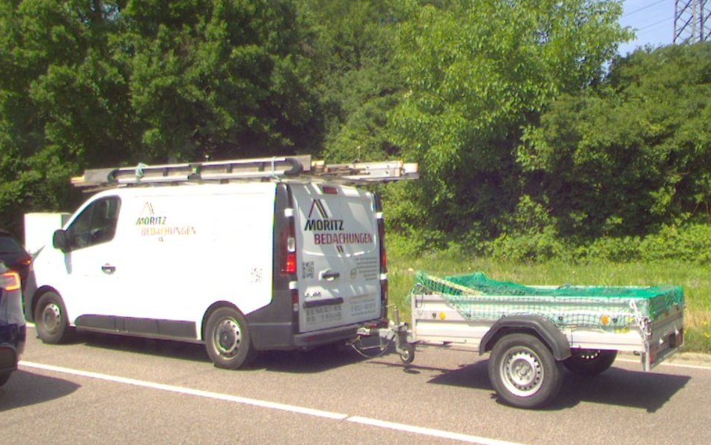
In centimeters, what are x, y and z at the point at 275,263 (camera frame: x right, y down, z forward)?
(-79, 40, 747)

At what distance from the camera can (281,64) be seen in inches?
972

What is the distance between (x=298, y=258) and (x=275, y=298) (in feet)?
1.47

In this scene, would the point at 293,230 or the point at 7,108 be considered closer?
the point at 293,230

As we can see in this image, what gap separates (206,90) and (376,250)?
1709 cm

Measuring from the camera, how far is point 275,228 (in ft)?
24.5

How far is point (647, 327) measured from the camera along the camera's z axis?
551 centimetres

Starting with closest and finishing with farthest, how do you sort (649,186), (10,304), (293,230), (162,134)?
(10,304)
(293,230)
(649,186)
(162,134)

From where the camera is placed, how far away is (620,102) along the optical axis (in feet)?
62.8

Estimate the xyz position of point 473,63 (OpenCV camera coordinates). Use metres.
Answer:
(2.91, -3.76, 17.84)

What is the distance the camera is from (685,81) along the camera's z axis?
1864 centimetres

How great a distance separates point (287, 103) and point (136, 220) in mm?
18248

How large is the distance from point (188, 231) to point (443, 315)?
10.3 ft

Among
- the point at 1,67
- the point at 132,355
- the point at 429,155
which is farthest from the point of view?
the point at 1,67

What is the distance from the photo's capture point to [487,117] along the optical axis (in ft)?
60.0

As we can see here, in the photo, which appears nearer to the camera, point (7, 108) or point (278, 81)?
point (278, 81)

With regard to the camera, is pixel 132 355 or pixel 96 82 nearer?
pixel 132 355

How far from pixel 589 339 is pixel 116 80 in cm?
2125

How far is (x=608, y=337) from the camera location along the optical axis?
5.70 m

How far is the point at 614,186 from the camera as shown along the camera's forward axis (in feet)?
57.7

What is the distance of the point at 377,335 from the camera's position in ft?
25.4

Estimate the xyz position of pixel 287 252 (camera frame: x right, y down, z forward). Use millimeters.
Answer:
(-643, 281, 7223)

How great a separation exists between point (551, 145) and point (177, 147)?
12.6 meters
